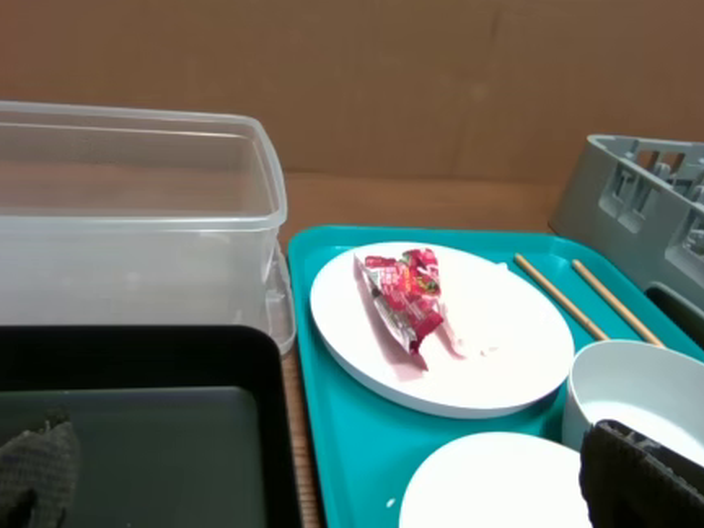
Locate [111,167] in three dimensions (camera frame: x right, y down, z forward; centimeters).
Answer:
(-19.9, -8.0, 42.8)

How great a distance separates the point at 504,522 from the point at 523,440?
3.8 centimetres

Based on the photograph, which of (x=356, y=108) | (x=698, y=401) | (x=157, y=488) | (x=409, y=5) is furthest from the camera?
(x=356, y=108)

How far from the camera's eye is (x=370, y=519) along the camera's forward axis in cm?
26.4

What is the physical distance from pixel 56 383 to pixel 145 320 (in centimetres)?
6.0

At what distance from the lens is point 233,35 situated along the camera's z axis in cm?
52.8

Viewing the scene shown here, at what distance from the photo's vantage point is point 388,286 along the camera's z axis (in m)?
0.396

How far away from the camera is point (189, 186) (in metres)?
0.448

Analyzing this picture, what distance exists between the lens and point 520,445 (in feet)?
0.839

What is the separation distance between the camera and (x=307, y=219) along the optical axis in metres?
0.522

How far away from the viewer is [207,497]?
10.13 inches

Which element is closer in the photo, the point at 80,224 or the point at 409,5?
the point at 80,224

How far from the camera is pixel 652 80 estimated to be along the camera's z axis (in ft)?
2.154

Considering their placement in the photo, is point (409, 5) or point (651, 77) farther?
point (651, 77)

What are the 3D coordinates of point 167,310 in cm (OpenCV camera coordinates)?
(-10.7, 2.7, 30.3)

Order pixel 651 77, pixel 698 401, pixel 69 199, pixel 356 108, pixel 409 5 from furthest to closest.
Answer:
pixel 651 77
pixel 356 108
pixel 409 5
pixel 69 199
pixel 698 401

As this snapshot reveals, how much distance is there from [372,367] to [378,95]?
0.357m

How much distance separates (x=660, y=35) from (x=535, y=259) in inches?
13.56

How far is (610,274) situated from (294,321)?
1.000 feet

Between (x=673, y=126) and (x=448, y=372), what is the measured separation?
55.6 cm

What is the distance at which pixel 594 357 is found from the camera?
1.097 ft

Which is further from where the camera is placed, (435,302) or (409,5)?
(409,5)

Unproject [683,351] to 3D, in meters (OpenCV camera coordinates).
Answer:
(0.253, 0.067, 0.412)
